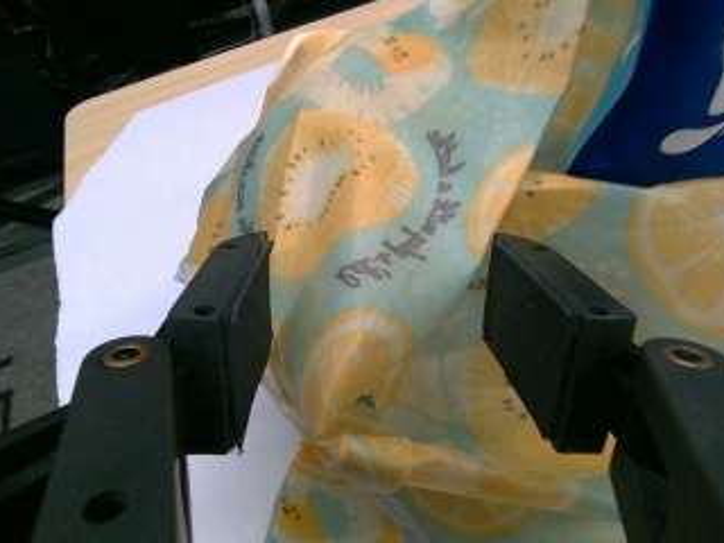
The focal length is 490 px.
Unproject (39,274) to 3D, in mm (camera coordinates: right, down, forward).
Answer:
(-821, 9, 1220)

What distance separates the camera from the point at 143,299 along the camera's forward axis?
0.274m

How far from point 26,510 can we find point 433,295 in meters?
0.076

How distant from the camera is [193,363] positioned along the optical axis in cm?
7.6

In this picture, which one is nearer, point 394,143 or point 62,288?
point 394,143

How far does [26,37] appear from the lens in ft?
4.799

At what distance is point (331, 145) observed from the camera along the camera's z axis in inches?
4.93

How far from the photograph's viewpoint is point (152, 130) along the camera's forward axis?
38.4 cm

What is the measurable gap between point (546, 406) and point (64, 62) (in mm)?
2022

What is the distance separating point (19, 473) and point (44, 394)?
113.6 centimetres

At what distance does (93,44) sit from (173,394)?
205.1 cm

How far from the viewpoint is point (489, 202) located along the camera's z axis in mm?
105

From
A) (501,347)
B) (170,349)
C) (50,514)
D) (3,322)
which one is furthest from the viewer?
(3,322)

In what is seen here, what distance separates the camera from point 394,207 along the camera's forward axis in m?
0.110

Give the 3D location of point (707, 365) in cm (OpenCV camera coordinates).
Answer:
(4.9, 1.3, 7.1)

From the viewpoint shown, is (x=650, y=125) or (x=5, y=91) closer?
(x=650, y=125)

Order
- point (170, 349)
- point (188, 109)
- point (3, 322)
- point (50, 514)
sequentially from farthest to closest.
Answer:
point (3, 322) → point (188, 109) → point (170, 349) → point (50, 514)

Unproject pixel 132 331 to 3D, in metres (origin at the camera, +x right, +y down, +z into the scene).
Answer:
(-0.124, 0.032, 0.261)

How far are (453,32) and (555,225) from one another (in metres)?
0.060

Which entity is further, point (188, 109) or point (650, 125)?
point (188, 109)

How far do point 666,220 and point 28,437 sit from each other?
14.6 cm

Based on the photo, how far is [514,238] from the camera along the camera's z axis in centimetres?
10.3

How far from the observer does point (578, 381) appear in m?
0.079
